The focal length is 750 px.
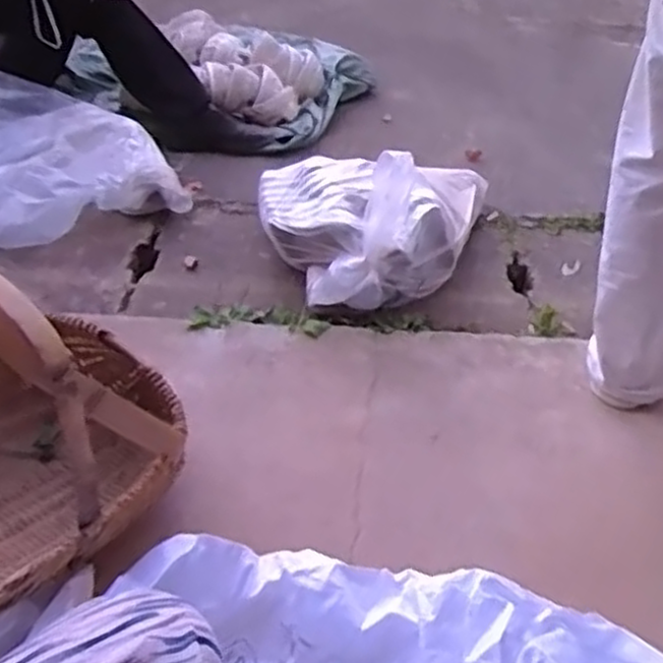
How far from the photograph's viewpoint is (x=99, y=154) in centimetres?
169.1

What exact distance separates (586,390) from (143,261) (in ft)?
3.174

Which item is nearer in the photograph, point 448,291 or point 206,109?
point 448,291

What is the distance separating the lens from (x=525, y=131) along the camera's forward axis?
7.784 feet

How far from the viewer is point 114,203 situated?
170.4 centimetres

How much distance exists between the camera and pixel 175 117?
2025 mm

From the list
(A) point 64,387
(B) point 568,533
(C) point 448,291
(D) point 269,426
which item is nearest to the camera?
(A) point 64,387

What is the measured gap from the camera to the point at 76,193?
5.356ft

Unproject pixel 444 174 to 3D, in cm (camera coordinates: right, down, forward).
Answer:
(25.9, -36.1, 166.4)

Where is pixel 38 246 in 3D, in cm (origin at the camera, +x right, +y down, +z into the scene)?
(-63.9, -19.5, 167.7)

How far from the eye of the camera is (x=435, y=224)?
1.443m

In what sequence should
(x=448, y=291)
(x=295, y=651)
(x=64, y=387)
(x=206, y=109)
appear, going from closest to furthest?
(x=64, y=387), (x=295, y=651), (x=448, y=291), (x=206, y=109)

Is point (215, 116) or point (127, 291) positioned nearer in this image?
point (127, 291)

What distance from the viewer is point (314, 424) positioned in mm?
1287

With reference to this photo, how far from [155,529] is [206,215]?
37.45 inches

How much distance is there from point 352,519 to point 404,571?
0.135 m

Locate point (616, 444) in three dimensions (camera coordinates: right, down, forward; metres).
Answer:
(0.475, 0.182, 1.260)

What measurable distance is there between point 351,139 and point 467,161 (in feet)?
1.115

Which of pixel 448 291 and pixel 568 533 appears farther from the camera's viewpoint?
pixel 448 291

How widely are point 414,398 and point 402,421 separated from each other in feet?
0.200

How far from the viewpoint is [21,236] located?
5.535 feet

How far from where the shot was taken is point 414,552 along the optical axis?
43.61 inches

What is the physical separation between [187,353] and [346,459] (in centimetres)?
35.9
